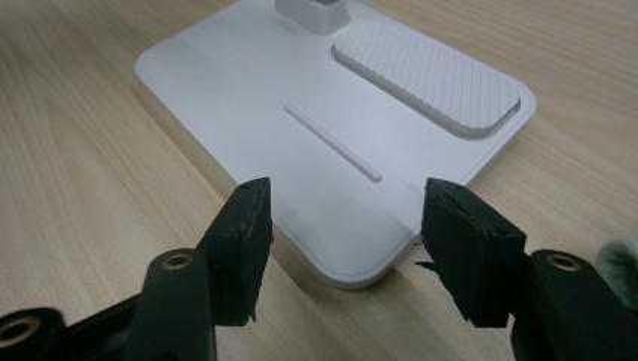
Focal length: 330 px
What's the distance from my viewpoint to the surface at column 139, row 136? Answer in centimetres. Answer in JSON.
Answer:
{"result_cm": 16.1}
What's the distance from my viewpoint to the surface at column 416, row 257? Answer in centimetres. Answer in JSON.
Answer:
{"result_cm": 12.1}
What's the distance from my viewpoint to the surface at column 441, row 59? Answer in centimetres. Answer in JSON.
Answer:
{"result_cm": 15.1}
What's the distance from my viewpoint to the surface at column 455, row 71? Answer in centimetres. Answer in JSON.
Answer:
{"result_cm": 14.6}
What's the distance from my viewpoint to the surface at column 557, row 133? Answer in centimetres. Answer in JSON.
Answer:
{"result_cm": 15.2}
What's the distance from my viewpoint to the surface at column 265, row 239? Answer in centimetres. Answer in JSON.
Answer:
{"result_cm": 8.5}
